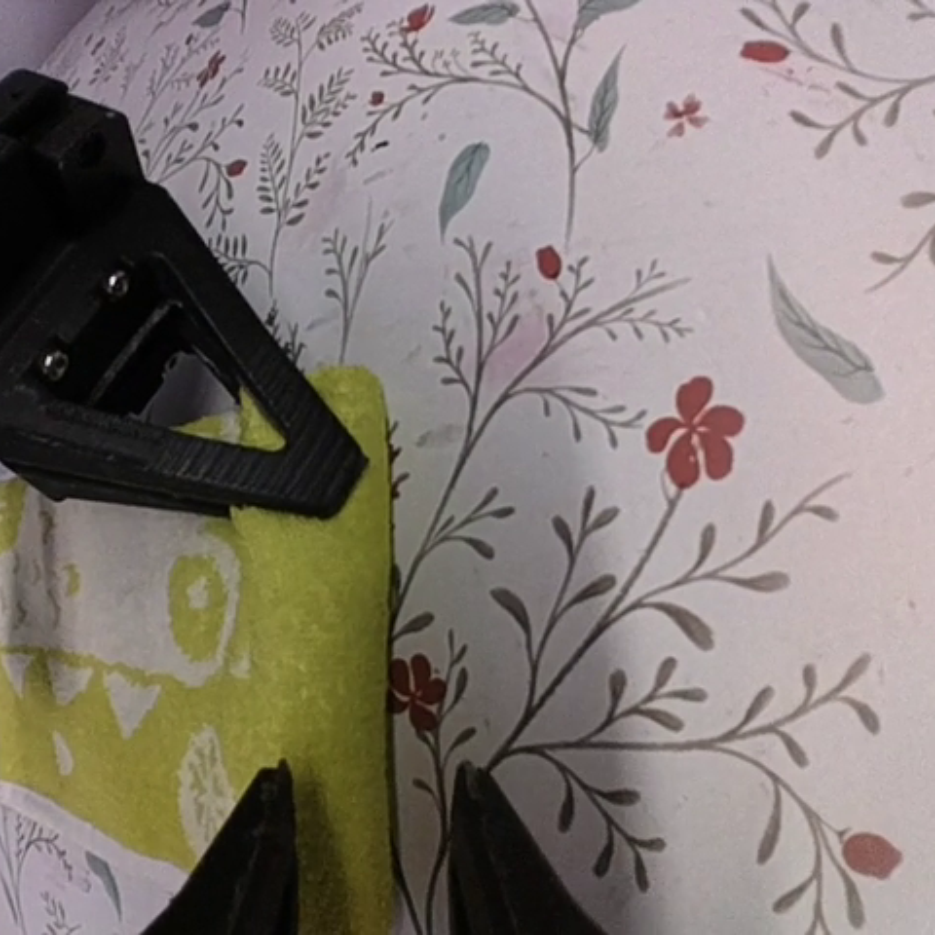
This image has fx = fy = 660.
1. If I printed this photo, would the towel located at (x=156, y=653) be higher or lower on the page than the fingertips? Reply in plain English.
The towel located at (x=156, y=653) is higher in the photo.
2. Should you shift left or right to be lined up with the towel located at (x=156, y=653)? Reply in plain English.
For alignment with the towel located at (x=156, y=653), the direction of travel is left.
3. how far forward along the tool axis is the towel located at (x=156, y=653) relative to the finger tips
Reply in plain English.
Looking down the gripper's axis, the fingertips are behind the towel located at (x=156, y=653) by 6.2 centimetres.
